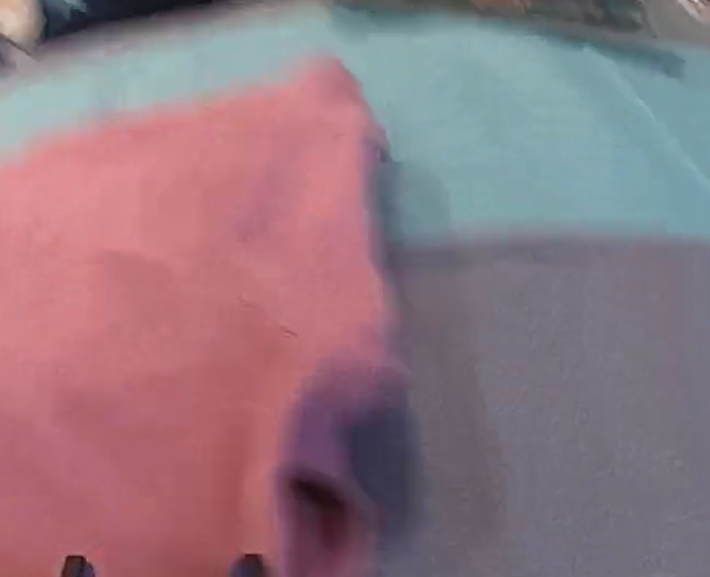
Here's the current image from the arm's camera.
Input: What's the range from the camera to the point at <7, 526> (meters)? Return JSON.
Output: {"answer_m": 0.131}
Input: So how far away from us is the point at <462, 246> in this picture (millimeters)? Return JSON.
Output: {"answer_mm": 222}
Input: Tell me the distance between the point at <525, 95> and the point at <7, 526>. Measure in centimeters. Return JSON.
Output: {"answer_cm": 28.1}
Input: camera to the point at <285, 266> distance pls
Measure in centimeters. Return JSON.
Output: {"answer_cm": 18.0}
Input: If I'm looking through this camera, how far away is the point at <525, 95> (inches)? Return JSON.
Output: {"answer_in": 12.1}
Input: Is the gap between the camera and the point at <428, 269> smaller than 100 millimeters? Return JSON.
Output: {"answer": false}
